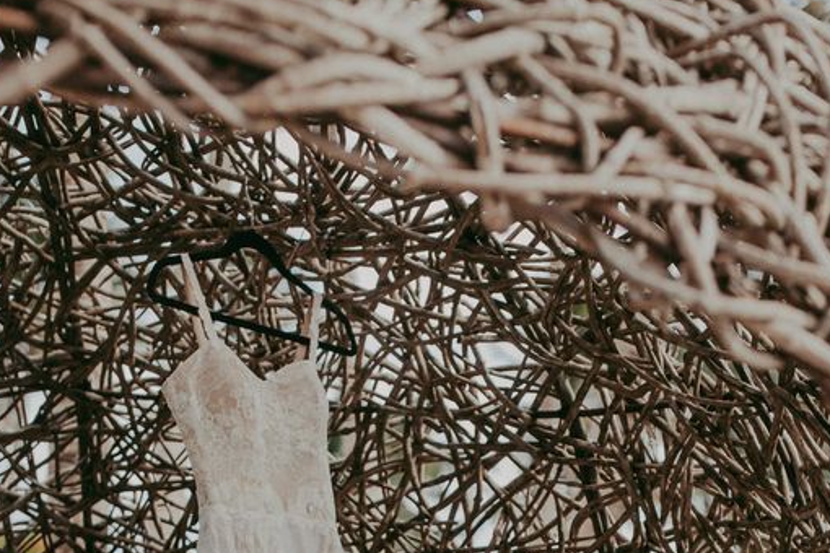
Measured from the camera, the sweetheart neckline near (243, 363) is 464.5 cm away.
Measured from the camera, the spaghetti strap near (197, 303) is 448.6 cm away.
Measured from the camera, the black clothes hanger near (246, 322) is 471.1 cm away.
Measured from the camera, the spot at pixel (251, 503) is 455.0 cm away.
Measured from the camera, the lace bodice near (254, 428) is 452.7 cm away.
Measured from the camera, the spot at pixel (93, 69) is 268.1 cm away.
